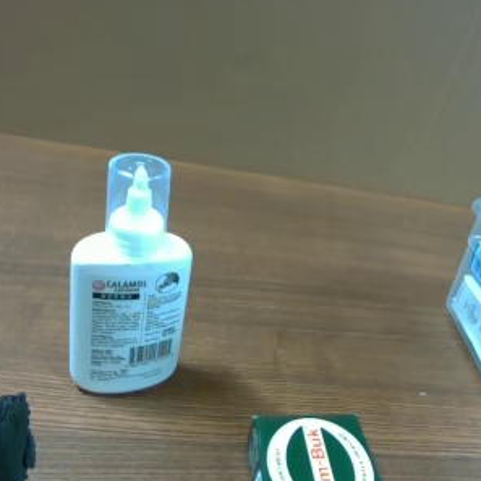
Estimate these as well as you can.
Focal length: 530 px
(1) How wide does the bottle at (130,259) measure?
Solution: It measures about 6.0 centimeters.
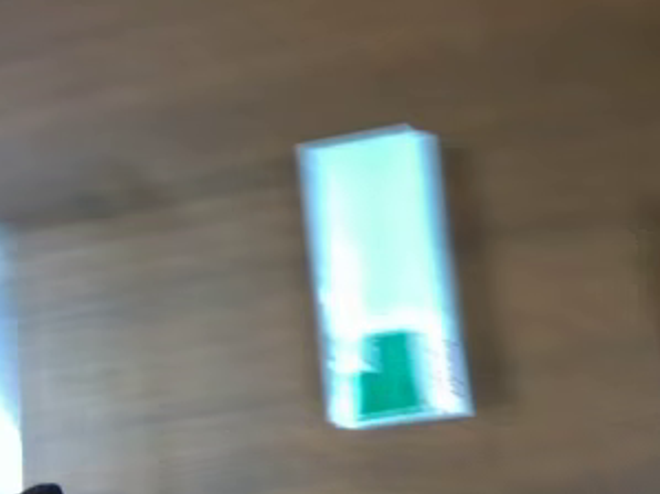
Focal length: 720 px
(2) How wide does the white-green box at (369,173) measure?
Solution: It measures about 5.7 centimeters.
